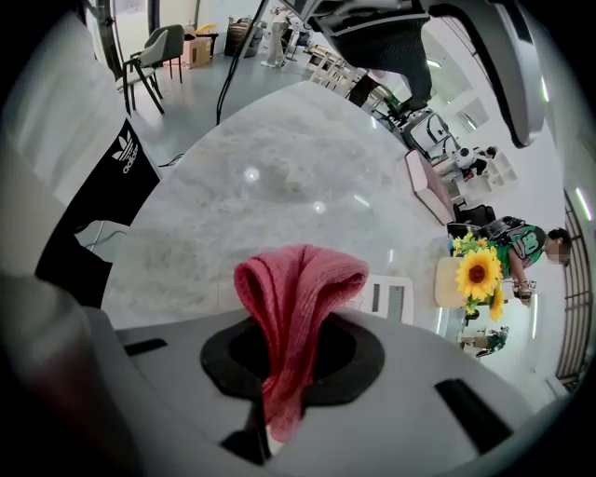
**Check: the spot at (x=403, y=189) nearer than 4 inches to camera?**
No

**Could you work out the distance between the spot at (x=281, y=109) and the spot at (x=403, y=211)?**
It comes to 11.7 inches.

**closer one? the spot at (x=249, y=208) / the spot at (x=281, y=109)**
The spot at (x=249, y=208) is closer.

**Need the closer of the spot at (x=224, y=265) and the spot at (x=403, y=211) to the camera.**
Going with the spot at (x=224, y=265).

**Compute the norm of the vector from the spot at (x=403, y=189) to the spot at (x=249, y=208).**
12.8 inches

